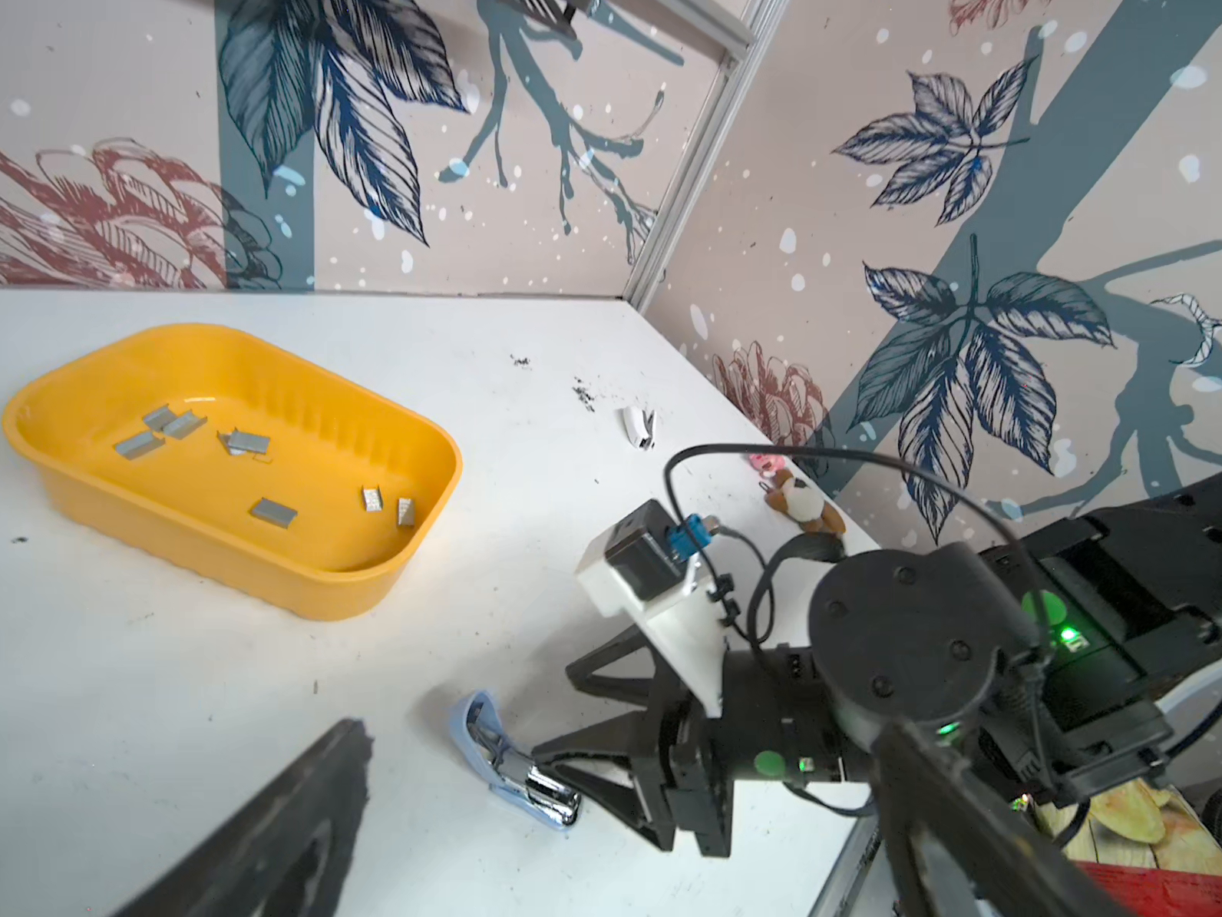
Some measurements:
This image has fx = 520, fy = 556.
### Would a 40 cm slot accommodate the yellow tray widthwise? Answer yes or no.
yes

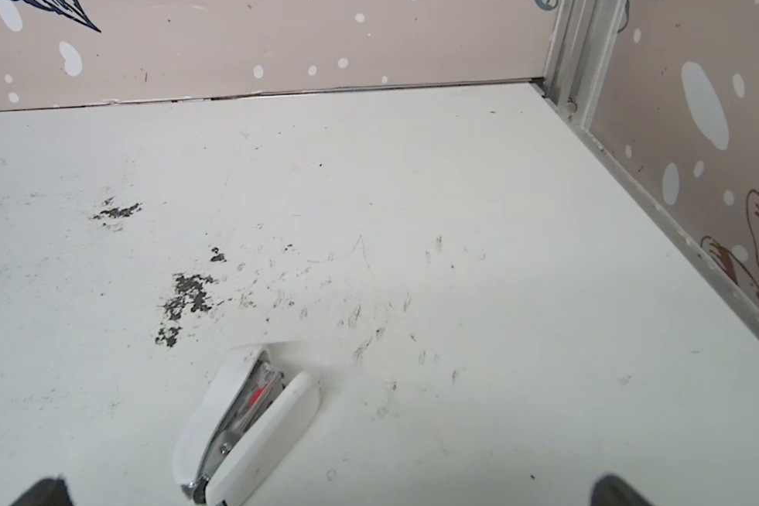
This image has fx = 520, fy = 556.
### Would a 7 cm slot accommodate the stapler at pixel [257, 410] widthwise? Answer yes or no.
yes

